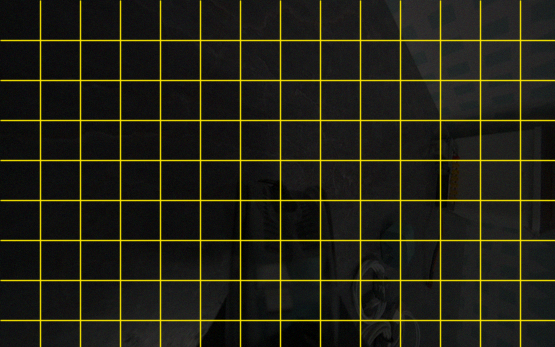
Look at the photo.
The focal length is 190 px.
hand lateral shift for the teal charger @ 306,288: right by 0.7 cm
